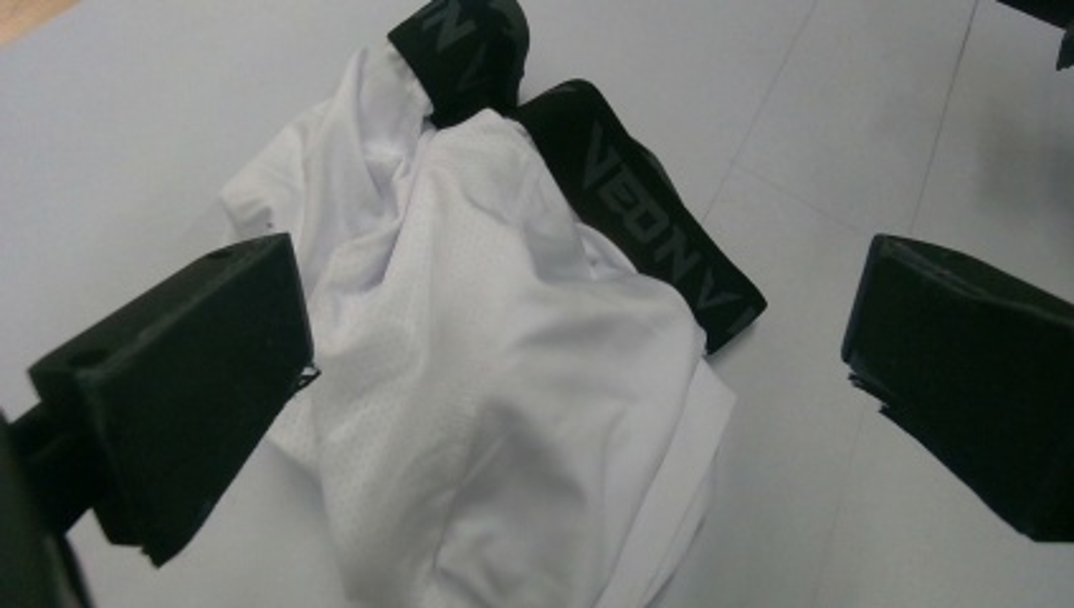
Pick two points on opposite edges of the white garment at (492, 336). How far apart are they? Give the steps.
Real size ~ 13.2 cm
Edge pixels: (324, 495), (600, 236)
Size in pixels = sqrt((600 - 324)**2 + (495 - 236)**2) = 378 px
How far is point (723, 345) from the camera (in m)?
0.212
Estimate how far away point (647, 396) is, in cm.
16.2
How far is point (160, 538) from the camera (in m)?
0.059
